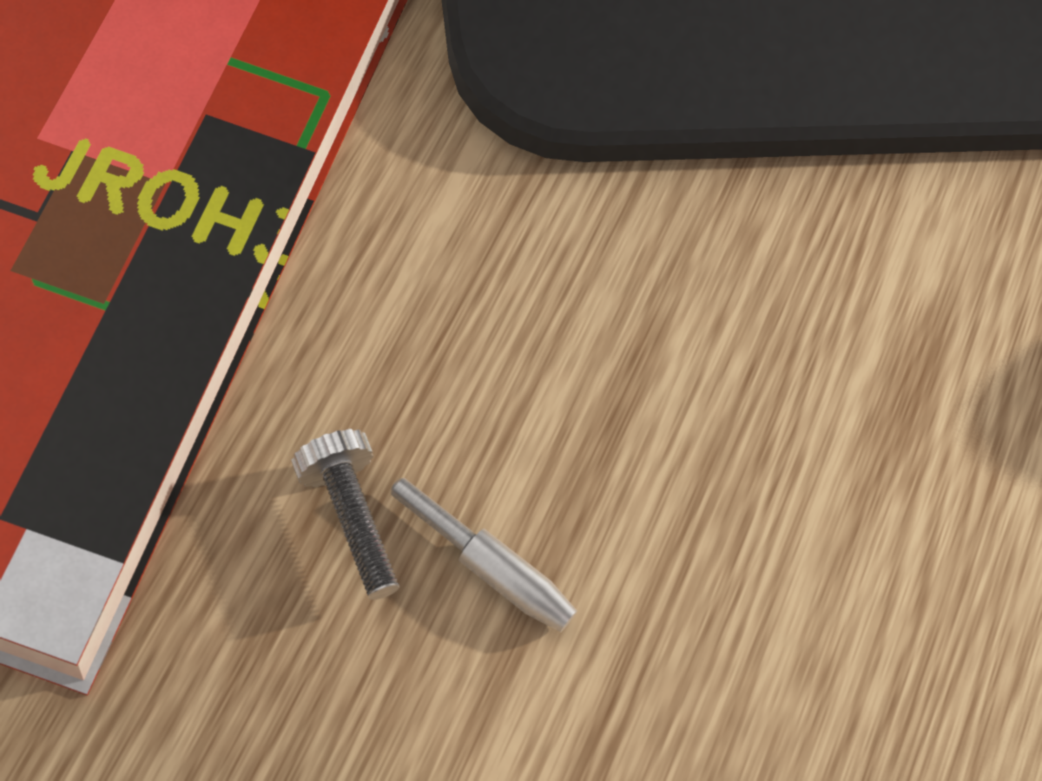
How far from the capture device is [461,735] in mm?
304

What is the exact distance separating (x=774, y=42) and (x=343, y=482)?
0.445 ft

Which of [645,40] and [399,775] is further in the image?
[645,40]

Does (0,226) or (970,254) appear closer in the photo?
(0,226)

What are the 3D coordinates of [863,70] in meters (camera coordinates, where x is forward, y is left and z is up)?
(0.366, -0.072, 0.067)

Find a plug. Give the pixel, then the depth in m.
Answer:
(491, 561), 0.311 m

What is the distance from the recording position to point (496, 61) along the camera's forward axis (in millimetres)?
356

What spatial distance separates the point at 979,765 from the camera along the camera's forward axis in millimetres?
313

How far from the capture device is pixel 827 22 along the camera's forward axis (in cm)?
37.1

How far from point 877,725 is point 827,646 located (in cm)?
1.7

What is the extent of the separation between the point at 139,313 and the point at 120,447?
0.026m

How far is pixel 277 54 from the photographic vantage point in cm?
34.0

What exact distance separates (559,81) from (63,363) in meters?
0.117

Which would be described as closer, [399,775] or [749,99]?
[399,775]

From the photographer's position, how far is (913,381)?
346mm

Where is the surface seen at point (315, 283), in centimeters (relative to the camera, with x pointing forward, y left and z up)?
(33.9, 4.0, 2.1)

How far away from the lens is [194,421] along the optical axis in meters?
0.315

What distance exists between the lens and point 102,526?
293 millimetres
